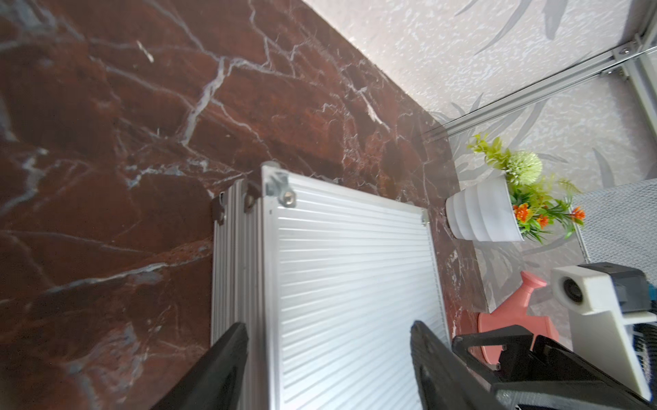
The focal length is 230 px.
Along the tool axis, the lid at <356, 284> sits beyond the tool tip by 0.05 m.
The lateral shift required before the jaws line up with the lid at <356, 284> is 0.02 m to the right.
